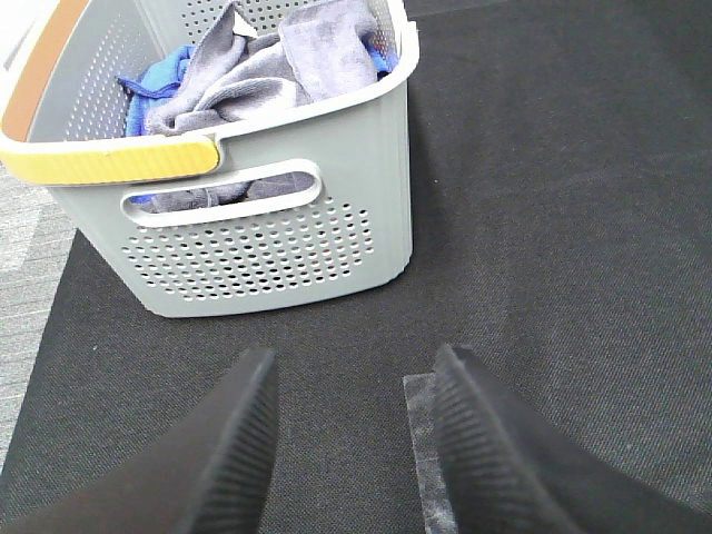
L/R offset to the grey perforated plastic basket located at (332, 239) from the tips (m)?
Answer:
That's 0.012 metres to the left.
After a 0.1 metres push forward along its pointing axis, is the end effector still shy of the grey perforated plastic basket?
Answer:
Yep
